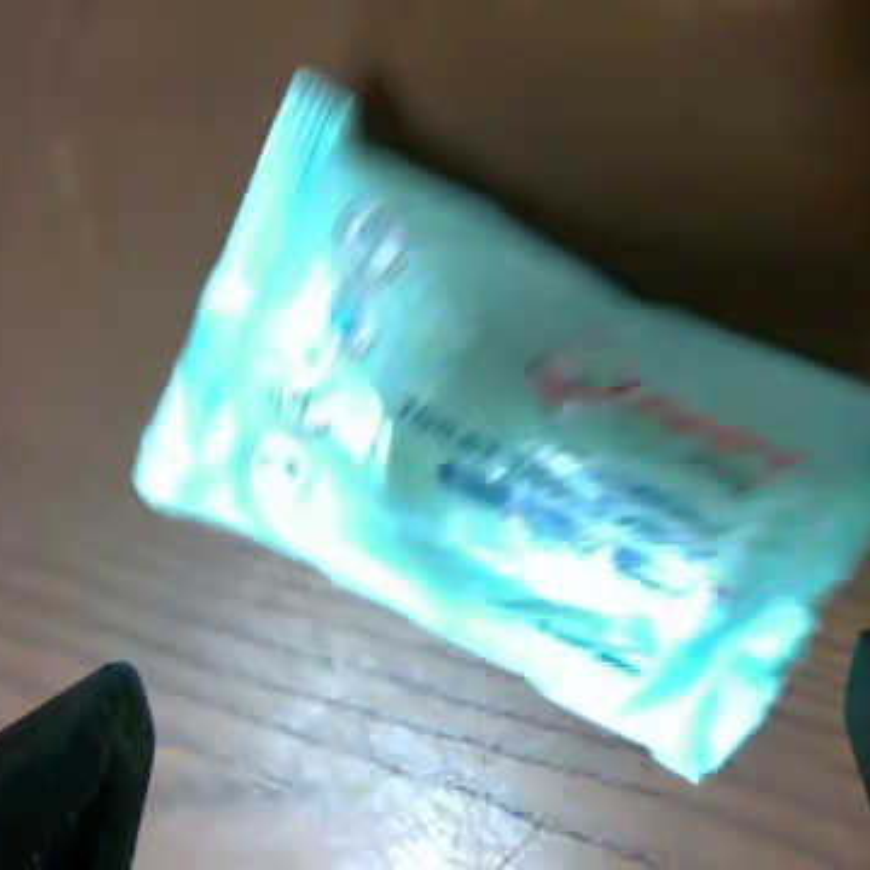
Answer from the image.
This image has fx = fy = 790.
**Question:** Could you work out how far sideways the hand needs to shift to line up with the packet? Answer in a sentence.
**Answer:** To be in line with the packet, the fingertips should slide 14 millimetres to the right.

**Question:** What distance along the pointing axis separates the jaws from the packet? Answer in a sentence.
**Answer:** Only counting the approach direction, the packet is forward of the fingertip plane by 45 millimetres.

**Question:** Hand frame: the packet's up/down offset from the tool axis? Answer in a sentence.
**Answer:** Seen from the wrist camera, the packet sits off the gripper axis vertically, at 11 millimetres up.

